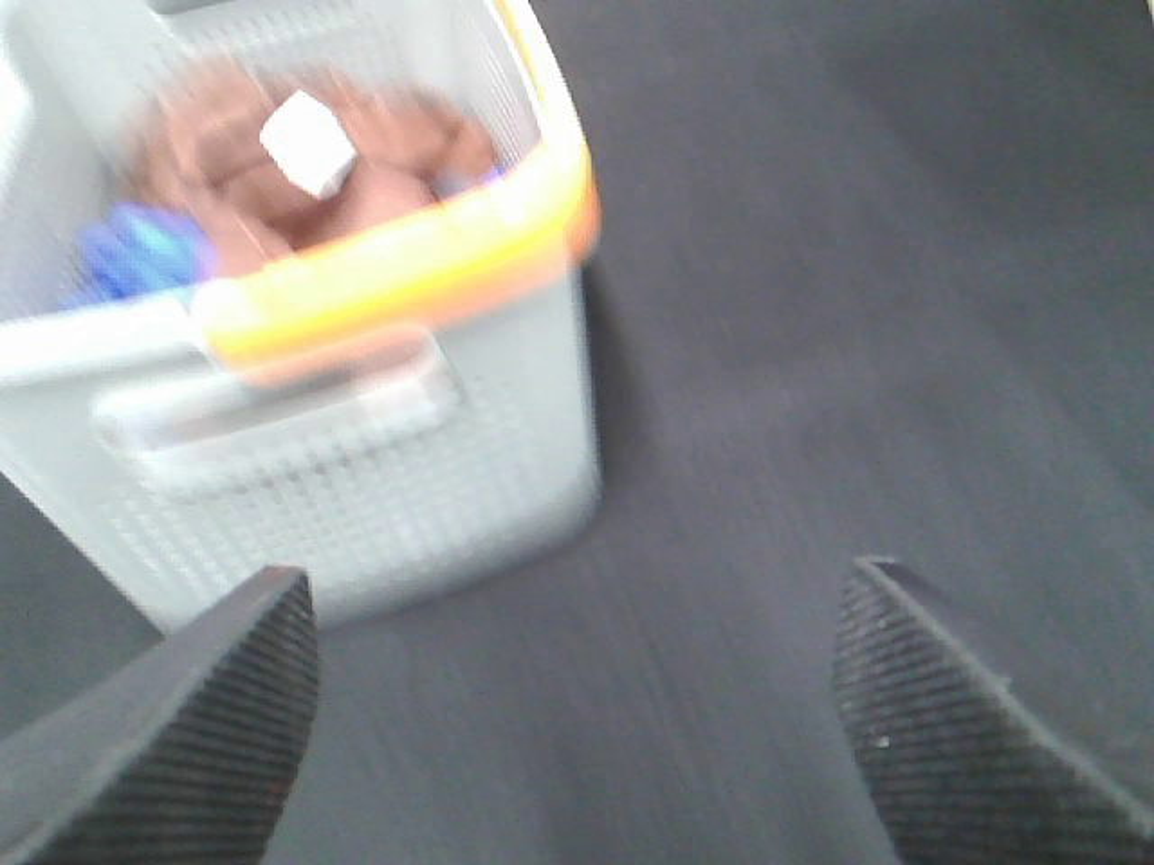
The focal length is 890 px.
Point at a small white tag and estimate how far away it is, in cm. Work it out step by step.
Position in the image: (307, 143)
Opposite edges: (275, 110), (344, 179)
Span in pixels = √((344 - 275)² + (179 - 110)²) = 98 px
Physical span ≈ 5.2 cm
Depth = focal length × physical span / span in pixels = 890 × 5.2 / 98 = 47.2 cm
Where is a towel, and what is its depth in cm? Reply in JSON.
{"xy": [235, 164], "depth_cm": 47.2}
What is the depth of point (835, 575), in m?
0.41
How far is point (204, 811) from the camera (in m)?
0.09
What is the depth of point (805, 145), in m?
0.62
